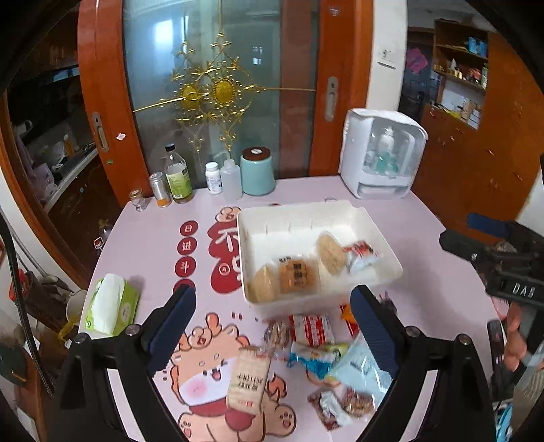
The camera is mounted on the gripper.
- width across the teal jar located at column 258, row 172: 4.0 inches
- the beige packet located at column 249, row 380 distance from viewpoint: 11.3 inches
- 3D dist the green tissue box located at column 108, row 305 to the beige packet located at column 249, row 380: 11.8 inches
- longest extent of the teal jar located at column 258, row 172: 6.3 inches
